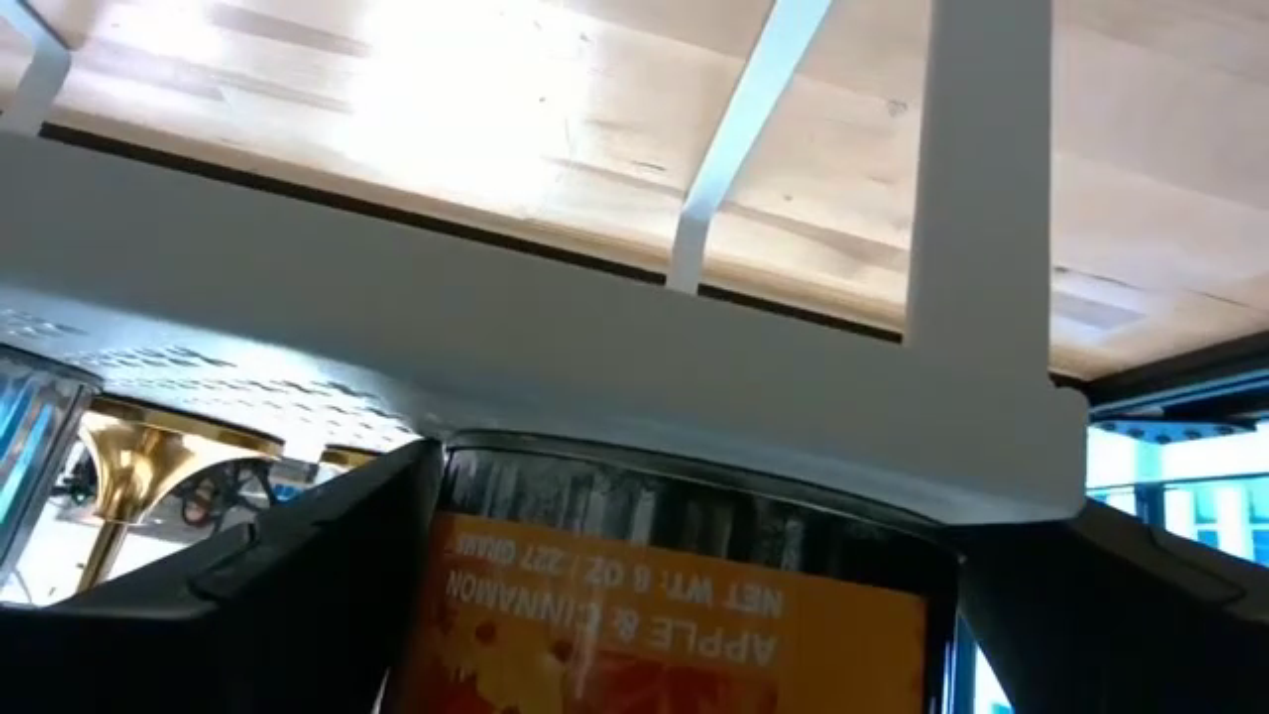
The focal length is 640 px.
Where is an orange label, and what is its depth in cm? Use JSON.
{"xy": [579, 625], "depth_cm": 6.6}
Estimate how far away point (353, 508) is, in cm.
7.7
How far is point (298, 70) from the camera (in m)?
0.27
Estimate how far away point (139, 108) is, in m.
0.32
